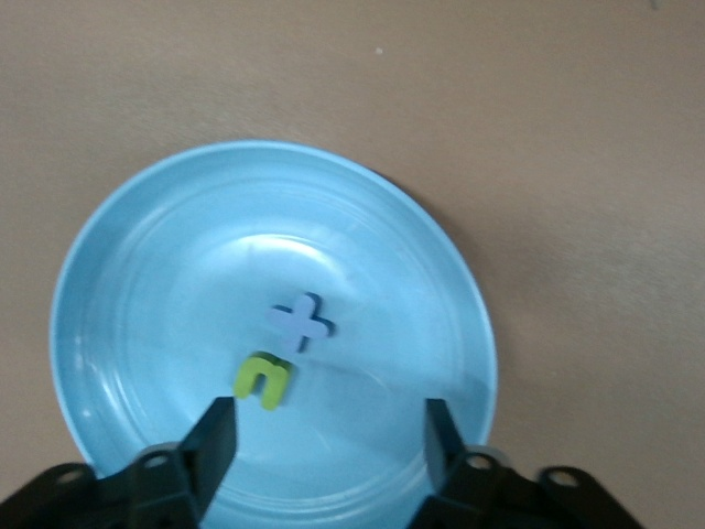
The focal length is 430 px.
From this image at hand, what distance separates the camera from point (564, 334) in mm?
193

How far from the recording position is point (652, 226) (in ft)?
0.596

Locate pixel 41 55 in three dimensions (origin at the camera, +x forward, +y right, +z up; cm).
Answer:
(19.7, -14.6, 9.9)

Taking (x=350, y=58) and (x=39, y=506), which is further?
(x=350, y=58)

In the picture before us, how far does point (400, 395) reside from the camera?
0.200m

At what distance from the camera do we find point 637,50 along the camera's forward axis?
171 mm

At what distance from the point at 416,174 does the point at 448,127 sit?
0.94 inches

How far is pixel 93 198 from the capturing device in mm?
206

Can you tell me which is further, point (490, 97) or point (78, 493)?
point (490, 97)

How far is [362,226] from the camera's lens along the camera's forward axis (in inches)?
7.20

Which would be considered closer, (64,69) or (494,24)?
(494,24)

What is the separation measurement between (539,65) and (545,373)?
0.135 metres

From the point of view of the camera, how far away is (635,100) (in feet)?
0.571

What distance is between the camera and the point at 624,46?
17.1cm

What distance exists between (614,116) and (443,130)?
0.230 feet

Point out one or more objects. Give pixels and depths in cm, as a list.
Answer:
- blue plate (132, 254): 19.5 cm
- green letter (273, 386): 20.2 cm

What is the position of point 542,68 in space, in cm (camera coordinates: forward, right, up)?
(17.6, 7.7, 8.3)

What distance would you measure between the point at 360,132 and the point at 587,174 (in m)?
0.099
